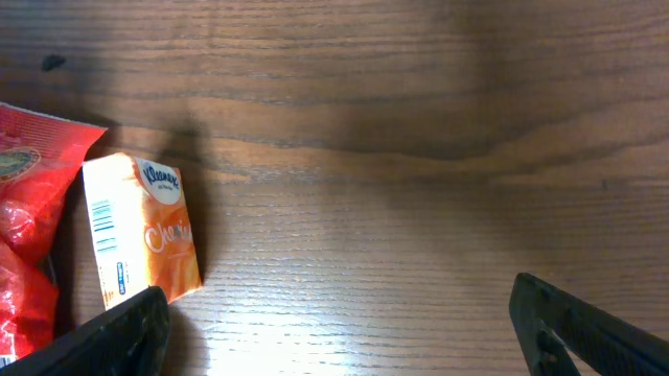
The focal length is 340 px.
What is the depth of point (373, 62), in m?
0.203
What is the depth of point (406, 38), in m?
0.203
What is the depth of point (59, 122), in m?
0.197
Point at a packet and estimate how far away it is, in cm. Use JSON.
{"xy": [138, 213], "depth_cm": 15.4}
